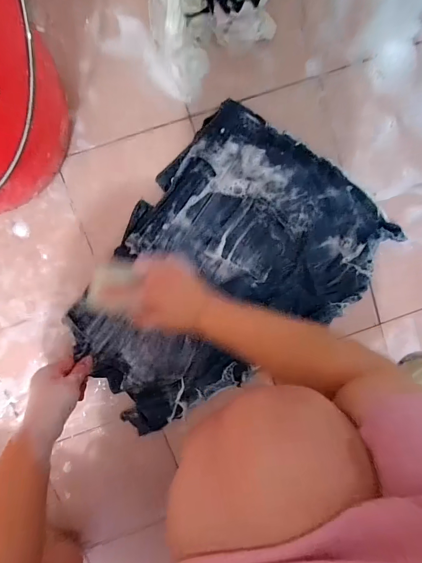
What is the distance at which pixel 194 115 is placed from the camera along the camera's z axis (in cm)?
46.2

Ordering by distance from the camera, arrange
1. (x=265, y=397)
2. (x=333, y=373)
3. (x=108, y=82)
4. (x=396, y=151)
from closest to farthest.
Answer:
(x=265, y=397) → (x=333, y=373) → (x=108, y=82) → (x=396, y=151)

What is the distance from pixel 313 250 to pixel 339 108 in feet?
0.71

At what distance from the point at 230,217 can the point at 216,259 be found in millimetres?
68

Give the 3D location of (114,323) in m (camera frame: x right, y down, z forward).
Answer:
(-0.147, 0.064, 0.481)

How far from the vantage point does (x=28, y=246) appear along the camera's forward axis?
0.47 m

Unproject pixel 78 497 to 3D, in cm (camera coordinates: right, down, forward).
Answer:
(-22.0, 35.9, 52.4)

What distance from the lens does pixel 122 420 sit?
0.51 m

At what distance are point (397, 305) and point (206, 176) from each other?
1.248ft

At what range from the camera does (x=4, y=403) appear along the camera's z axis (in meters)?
0.49

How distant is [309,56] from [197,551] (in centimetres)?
58.5

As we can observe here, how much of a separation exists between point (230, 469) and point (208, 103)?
0.46 m

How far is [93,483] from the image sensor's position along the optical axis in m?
0.52

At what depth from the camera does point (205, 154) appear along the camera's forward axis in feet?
1.50

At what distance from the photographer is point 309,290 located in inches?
19.93

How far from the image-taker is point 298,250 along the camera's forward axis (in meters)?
0.50

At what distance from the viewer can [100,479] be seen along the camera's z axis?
52.3 cm

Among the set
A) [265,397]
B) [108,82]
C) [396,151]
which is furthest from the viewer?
[396,151]

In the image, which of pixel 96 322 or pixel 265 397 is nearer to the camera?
pixel 265 397

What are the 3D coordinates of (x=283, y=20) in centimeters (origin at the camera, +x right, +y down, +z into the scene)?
(10.4, -37.5, 45.3)

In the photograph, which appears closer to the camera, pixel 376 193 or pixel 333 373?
pixel 333 373

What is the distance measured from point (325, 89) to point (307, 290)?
0.989 feet

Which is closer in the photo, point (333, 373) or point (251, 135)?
point (333, 373)
